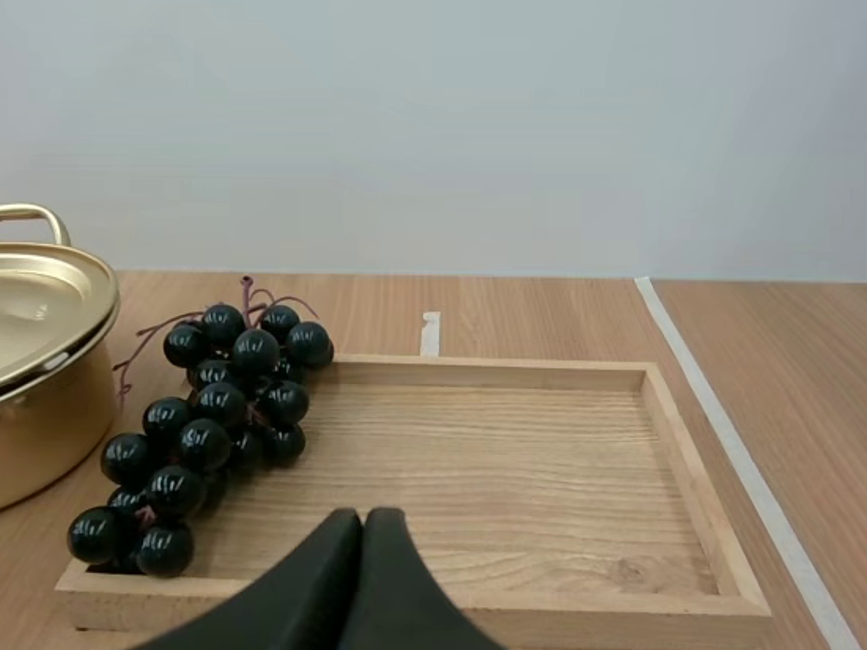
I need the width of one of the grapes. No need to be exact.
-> 20 millimetres
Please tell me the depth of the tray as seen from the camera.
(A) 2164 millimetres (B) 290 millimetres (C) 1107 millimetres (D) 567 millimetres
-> B
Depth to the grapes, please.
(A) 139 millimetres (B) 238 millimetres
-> B
